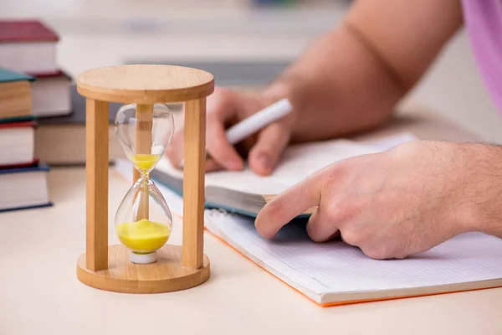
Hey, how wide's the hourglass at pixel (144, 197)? roughly 3.0 in
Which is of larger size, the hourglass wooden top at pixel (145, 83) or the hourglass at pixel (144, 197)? the hourglass
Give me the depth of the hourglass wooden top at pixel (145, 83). roughly 29.9 in
